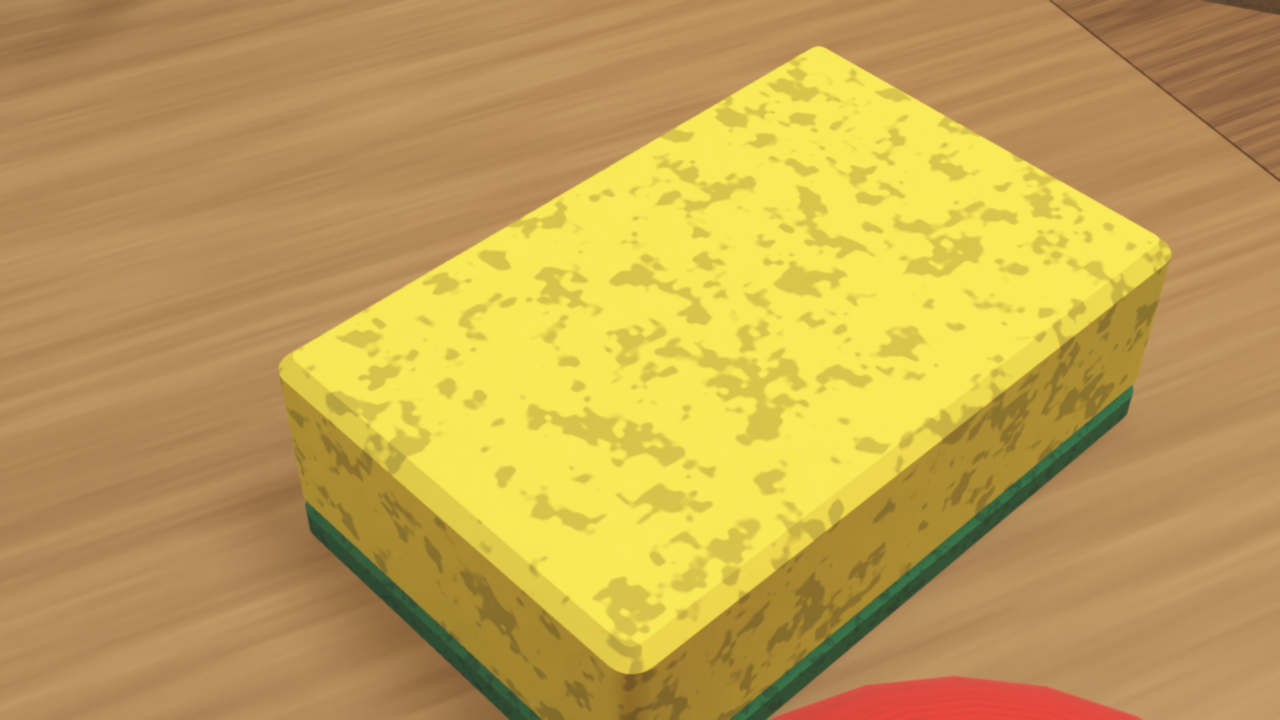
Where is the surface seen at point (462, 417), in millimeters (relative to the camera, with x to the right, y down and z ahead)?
(-21, 7, 212)

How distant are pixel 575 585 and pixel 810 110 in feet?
0.299

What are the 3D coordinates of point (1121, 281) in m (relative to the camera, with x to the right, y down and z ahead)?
(0.062, -0.010, 0.230)

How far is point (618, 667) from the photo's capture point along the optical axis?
188 mm

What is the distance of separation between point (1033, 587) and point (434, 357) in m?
0.084

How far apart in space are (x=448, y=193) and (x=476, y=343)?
7.7 centimetres

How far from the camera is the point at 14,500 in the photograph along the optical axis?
0.246m

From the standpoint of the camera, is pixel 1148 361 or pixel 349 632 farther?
pixel 1148 361

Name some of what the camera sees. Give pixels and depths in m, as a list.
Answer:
- sponge (721, 400): 0.214 m

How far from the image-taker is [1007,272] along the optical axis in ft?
0.756

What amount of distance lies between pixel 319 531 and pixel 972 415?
8.7cm

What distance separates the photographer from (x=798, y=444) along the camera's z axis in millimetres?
209

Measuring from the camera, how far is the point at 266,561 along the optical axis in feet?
0.781

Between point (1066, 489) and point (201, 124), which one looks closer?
point (1066, 489)

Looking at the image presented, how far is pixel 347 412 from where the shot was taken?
21.3cm

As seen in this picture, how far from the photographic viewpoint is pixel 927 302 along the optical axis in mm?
226

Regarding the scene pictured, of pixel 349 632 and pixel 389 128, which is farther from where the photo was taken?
pixel 389 128

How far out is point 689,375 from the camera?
0.217 meters
